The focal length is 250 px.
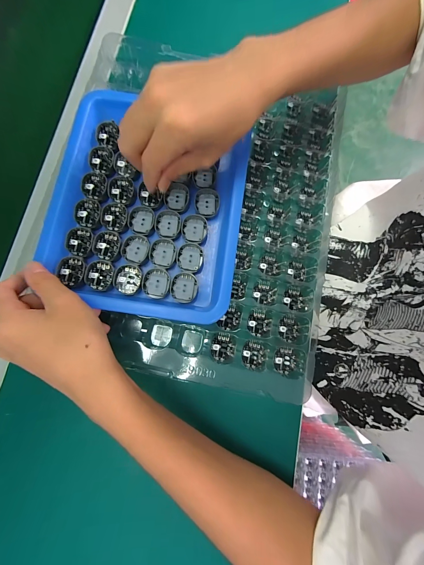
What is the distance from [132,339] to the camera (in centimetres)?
23.7

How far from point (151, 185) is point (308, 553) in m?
0.299

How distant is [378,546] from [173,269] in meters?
0.252

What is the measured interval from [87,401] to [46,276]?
0.104m

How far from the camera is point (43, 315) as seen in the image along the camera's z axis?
175mm

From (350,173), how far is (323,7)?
2.355ft

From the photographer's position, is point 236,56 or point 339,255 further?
point 339,255

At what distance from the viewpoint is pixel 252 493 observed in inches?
6.76

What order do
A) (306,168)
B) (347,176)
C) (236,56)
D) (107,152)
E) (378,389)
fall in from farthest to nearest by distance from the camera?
(347,176) → (306,168) → (107,152) → (378,389) → (236,56)

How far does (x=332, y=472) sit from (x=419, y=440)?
19.10 inches

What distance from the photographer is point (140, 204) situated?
0.806 ft

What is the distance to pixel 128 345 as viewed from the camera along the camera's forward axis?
23.4cm

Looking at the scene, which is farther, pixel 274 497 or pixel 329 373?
pixel 329 373

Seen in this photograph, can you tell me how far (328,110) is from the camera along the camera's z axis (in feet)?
0.996

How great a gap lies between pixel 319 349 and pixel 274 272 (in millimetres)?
116

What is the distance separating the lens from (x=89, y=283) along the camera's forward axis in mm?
227

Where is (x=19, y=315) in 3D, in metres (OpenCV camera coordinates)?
(-0.135, 0.023, 0.173)

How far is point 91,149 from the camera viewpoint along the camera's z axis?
251mm

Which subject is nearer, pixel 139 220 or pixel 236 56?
pixel 236 56

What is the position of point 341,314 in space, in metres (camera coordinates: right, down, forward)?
(0.166, 0.041, 0.314)

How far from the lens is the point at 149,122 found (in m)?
0.180

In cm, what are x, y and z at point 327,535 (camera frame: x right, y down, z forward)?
(8.2, 18.0, 17.4)

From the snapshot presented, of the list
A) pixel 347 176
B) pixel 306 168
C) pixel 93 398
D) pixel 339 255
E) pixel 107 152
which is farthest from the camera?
pixel 347 176
